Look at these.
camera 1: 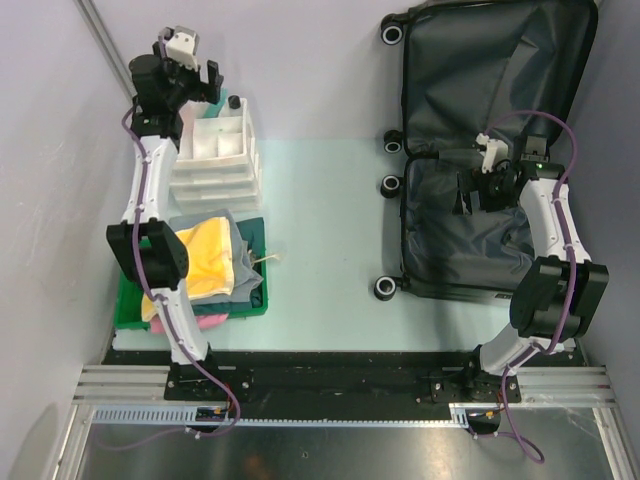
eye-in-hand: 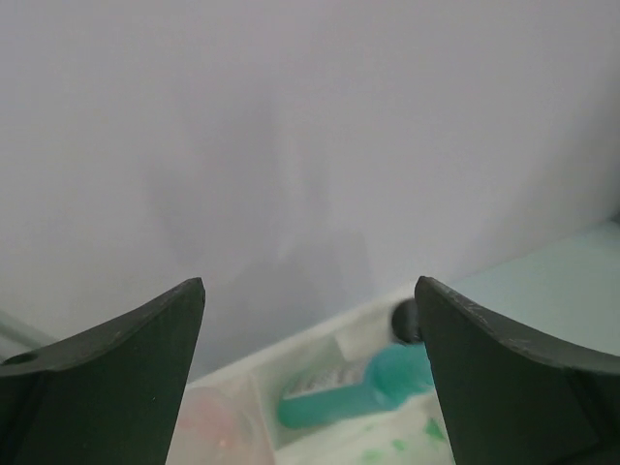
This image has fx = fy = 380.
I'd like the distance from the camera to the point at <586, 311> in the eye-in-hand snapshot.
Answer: Maybe 46.6 cm.
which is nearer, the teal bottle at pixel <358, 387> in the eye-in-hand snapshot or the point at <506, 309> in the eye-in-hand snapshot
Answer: The nearer one is the teal bottle at pixel <358, 387> in the eye-in-hand snapshot.
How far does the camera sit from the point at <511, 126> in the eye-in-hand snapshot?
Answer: The point at <511, 126> in the eye-in-hand snapshot sits about 35.4 cm away.
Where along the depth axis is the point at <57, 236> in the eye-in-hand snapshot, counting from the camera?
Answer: Around 29.0 cm.
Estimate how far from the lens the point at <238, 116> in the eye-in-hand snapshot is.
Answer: The depth is 26.5 cm.
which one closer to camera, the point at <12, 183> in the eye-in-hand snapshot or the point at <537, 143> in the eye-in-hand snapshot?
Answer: Closer: the point at <12, 183> in the eye-in-hand snapshot
